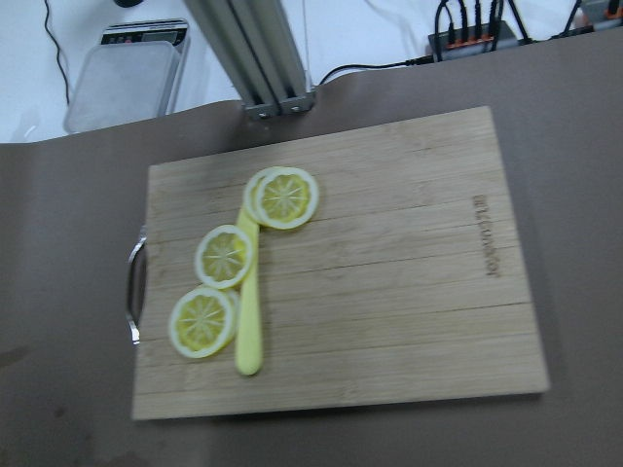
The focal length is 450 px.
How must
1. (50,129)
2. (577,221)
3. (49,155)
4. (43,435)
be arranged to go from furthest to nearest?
(50,129) > (49,155) > (43,435) > (577,221)

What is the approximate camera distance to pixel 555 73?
1.348 feet

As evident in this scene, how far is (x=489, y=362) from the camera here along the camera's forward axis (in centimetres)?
33.5

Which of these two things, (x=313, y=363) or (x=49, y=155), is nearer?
(x=313, y=363)

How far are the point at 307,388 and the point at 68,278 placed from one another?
0.896ft

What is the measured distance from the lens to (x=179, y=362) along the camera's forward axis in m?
0.39

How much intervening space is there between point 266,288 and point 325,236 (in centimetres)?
6.8

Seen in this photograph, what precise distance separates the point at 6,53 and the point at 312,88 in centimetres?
60.9

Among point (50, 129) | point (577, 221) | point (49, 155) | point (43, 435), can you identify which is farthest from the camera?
point (50, 129)

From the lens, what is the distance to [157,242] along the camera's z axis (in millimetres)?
427

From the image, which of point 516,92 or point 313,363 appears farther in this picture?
point 516,92

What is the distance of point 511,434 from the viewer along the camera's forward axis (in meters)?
0.33

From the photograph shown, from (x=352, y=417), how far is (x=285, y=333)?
3.35 inches

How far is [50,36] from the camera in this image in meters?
0.73

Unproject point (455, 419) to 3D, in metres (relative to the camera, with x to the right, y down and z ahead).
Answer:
(0.108, 0.143, 0.342)

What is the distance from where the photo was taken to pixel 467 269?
358 millimetres

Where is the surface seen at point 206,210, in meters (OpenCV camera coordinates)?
(-0.100, -0.020, 0.426)

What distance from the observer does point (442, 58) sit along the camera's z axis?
0.52 metres

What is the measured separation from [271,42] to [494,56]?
21.8cm

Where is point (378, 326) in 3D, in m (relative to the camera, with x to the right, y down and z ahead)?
(0.052, 0.075, 0.360)

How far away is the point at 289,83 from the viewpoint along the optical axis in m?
0.41

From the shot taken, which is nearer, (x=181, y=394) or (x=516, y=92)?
(x=181, y=394)

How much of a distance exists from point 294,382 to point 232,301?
0.09 meters
